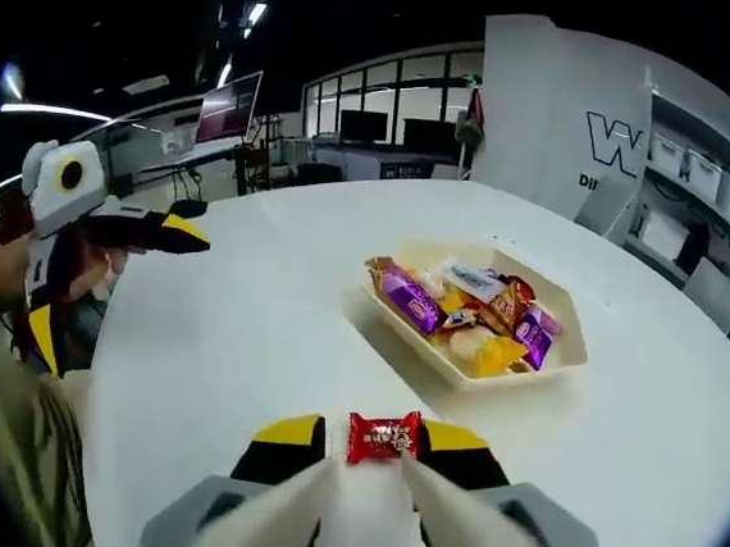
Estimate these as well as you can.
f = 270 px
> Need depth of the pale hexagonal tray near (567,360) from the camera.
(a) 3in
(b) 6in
b
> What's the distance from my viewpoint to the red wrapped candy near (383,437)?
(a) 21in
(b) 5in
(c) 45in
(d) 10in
b
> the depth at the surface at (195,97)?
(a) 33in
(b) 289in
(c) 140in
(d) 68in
c
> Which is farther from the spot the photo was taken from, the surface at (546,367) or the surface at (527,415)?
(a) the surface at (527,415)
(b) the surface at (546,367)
b
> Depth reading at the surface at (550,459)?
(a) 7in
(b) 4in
b
